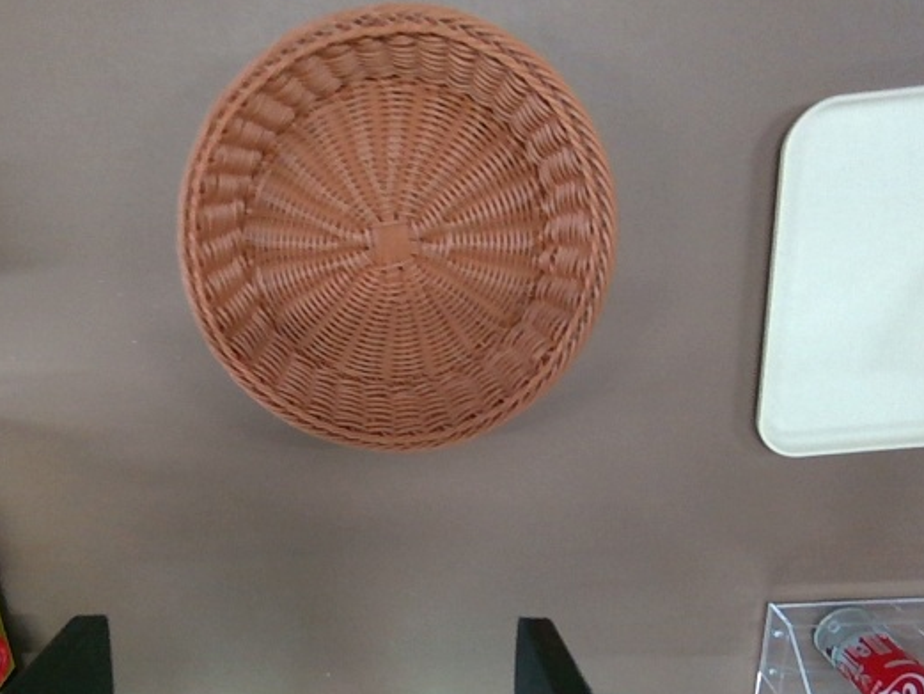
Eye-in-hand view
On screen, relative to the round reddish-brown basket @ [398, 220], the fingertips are lower.
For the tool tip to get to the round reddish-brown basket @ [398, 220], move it 3.4 cm to the right, 12.9 cm up and 35.6 cm forward.
